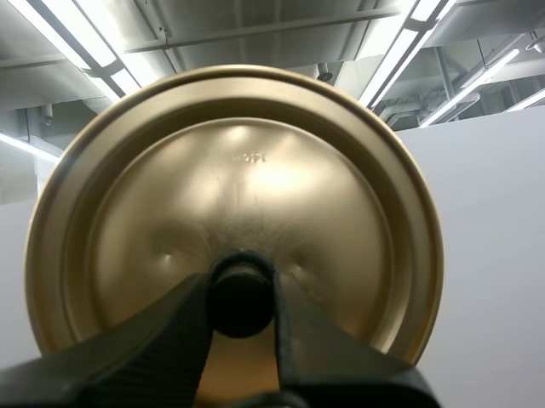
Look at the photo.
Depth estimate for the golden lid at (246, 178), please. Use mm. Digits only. 138
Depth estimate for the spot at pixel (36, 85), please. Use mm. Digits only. 2228
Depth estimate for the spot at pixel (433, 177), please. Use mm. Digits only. 426
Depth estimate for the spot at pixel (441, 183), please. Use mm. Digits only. 423
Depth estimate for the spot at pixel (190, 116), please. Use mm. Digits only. 134
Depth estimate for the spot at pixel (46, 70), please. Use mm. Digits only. 2111
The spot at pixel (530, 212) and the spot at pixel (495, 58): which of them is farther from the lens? spot at pixel (495, 58)
